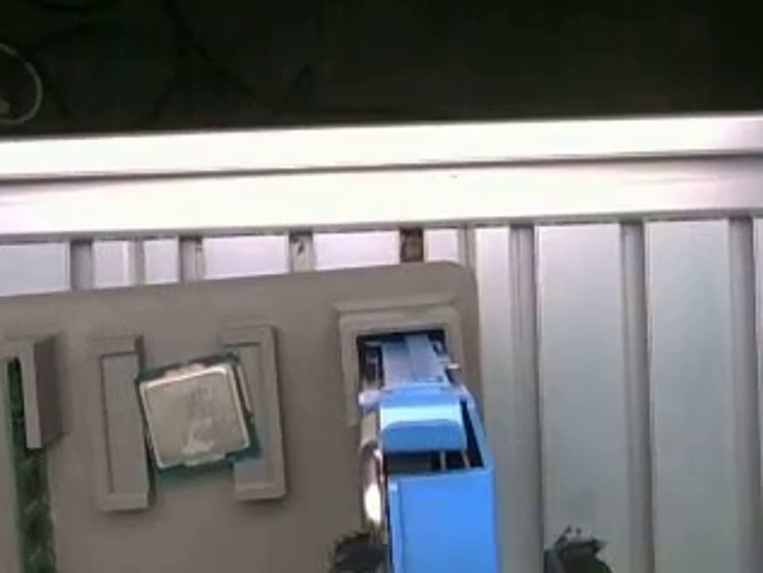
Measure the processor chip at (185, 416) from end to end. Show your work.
Actual span ≈ 3.5 cm
Edge pixels: (144, 424), (246, 405)
Span in the image = √((246 - 144)² + (424 - 405)²) = 104 px
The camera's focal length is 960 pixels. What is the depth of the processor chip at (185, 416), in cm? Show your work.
Depth = focal length · actual span / span in the image = 960 · 3.5 / 104 = 32.3 cm
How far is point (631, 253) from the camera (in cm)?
34.2
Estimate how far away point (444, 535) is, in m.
0.182
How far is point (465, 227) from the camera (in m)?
0.342
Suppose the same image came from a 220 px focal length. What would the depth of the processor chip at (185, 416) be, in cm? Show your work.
Depth = focal length · actual span / span in the image = 220 · 3.5 / 104 = 7.4 cm
